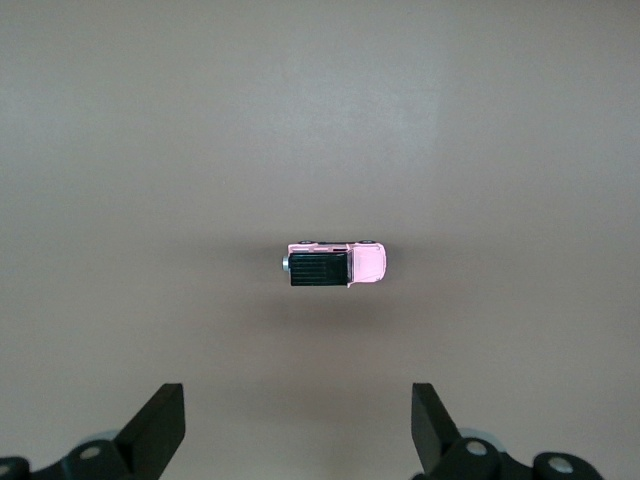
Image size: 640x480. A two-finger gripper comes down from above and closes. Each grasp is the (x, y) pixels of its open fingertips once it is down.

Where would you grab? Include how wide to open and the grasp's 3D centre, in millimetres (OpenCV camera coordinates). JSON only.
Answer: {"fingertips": [[335, 235], [335, 288]], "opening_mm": 68, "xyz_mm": [15, 23, 496]}

